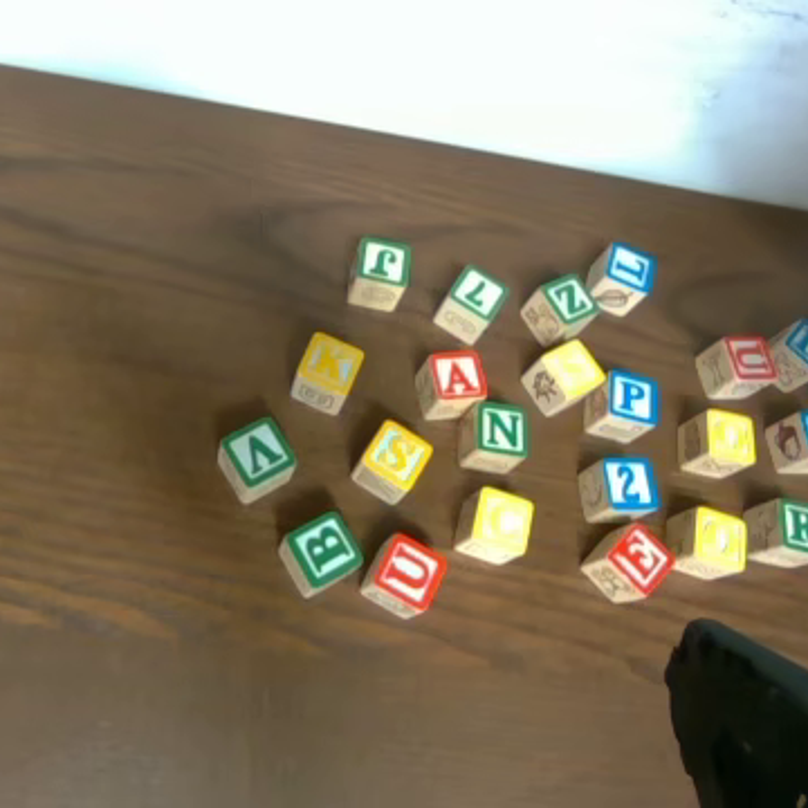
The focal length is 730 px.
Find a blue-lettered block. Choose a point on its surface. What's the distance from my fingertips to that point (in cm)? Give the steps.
Where the fingertips would meet: pixel (305, 663), depth ≈ 9.5 cm
Blue-lettered block: pixel (613, 483), depth ≈ 40.1 cm
Forward = object depth - fingertip depth = 40.1 - 9.5 = 30.6 cm
Right of the fingertips ≈ 16.7 cm
Down from the fingertips ≈ 1.0 cm
Total distance = √(forward² + right² + down²) = √(30.6² + 16.7² + 1.0²) = 34.9 cm
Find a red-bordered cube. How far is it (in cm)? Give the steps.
Pixel: (450, 378)
Edge pixels: (418, 388), (485, 380)
Size in pixels = √((485 - 418)² + (388 - 380)²) = 67 px
Physical size ≈ 3.8 cm
Depth = focal length × physical size / size in pixels = 730 × 3.8 / 67 = 41.4 cm
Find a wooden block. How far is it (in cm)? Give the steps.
Pixel: (409, 568)
Edge pixels: (386, 610), (423, 545)
Size in pixels = √((423 - 386)² + (610 - 545)²) = 75 px
Physical size ≈ 3.7 cm
Depth = focal length × physical size / size in pixels = 730 × 3.7 / 75 = 36.0 cm
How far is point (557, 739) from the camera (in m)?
0.372
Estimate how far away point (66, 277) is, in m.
0.431
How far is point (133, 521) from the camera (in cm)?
38.1
